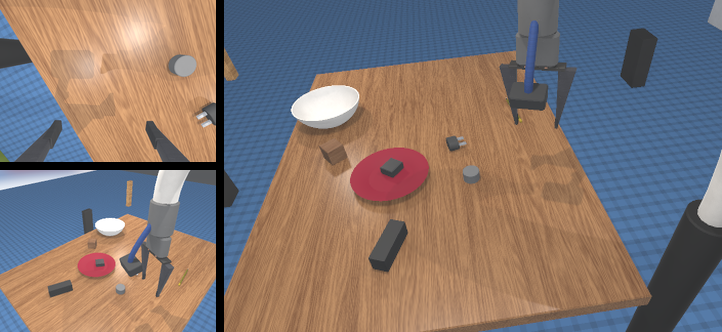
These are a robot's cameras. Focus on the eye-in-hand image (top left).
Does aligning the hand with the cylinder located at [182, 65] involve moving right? Yep.
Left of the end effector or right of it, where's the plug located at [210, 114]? right
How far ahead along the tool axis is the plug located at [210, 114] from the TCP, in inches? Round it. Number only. 4
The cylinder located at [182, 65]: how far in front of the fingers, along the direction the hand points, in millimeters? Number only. 110
